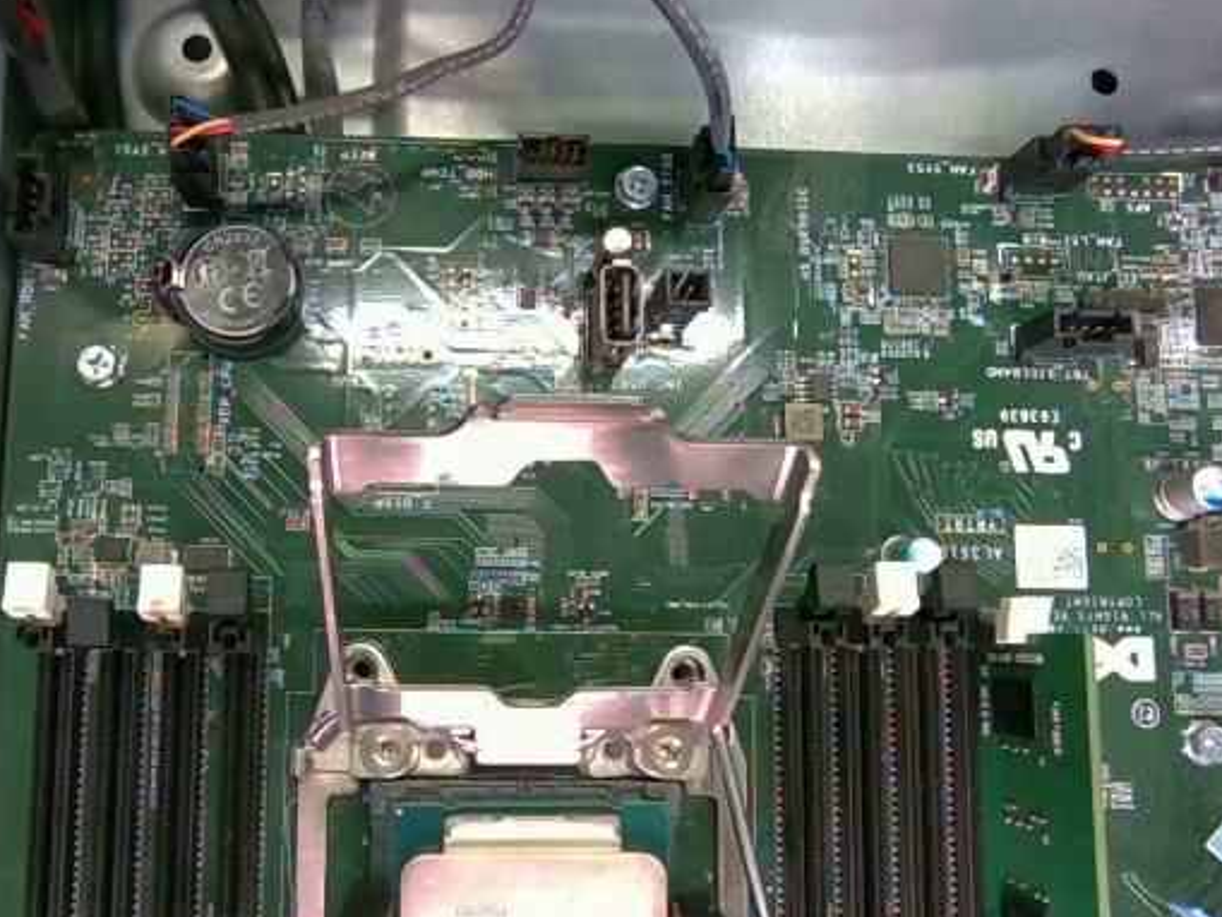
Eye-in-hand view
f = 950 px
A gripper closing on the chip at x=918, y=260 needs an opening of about 1.1 cm.
